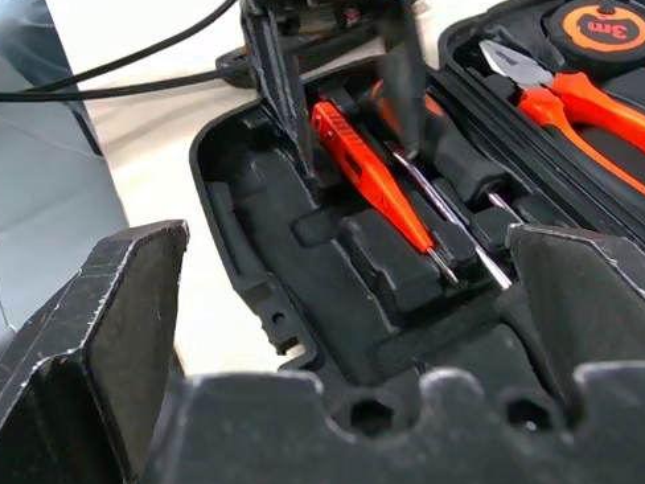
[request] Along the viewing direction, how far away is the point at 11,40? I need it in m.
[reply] 0.984
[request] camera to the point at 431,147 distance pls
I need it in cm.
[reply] 25.3
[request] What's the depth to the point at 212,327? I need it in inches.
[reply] 8.9
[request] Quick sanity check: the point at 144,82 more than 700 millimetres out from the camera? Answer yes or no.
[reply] no
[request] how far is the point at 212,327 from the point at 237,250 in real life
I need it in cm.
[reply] 3.5
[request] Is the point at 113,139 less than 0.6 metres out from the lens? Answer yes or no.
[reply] yes
